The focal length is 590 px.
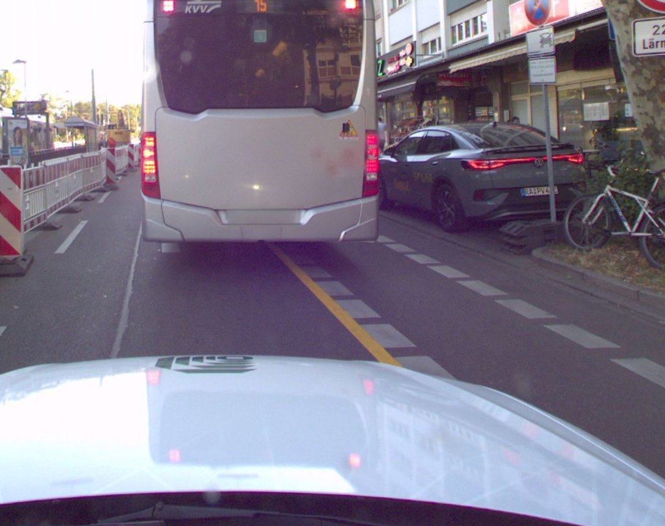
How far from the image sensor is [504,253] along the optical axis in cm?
808

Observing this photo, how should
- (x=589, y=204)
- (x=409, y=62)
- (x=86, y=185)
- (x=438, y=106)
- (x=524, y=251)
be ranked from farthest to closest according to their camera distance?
(x=438, y=106) > (x=409, y=62) > (x=86, y=185) > (x=524, y=251) > (x=589, y=204)

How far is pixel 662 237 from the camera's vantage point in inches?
256

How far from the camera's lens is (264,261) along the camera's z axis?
6944 millimetres

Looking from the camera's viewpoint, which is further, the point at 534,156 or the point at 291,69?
the point at 534,156

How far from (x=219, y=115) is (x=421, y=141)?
203 inches

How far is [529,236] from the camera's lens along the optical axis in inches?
316

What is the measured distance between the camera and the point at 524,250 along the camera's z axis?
805 cm

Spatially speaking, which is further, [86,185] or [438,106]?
[438,106]

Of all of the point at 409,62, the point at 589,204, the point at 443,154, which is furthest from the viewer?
the point at 409,62

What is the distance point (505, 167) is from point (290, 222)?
3.80 metres

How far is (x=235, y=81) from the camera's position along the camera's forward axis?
590 cm

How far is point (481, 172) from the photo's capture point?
8.79m

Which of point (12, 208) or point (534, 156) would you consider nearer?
point (12, 208)

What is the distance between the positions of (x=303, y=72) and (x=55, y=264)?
143 inches

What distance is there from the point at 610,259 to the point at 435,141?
12.7 ft

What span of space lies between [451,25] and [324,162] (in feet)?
61.8

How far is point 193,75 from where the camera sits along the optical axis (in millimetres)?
5810

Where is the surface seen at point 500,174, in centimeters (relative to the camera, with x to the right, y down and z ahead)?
(220, -124, 875)

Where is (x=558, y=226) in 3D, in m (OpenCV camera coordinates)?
(2.64, -0.51, 8.11)

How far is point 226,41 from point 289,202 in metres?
1.79

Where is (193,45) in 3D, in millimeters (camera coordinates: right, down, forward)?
(-1399, -2164, 5706)

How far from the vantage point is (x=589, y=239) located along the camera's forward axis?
7746 millimetres
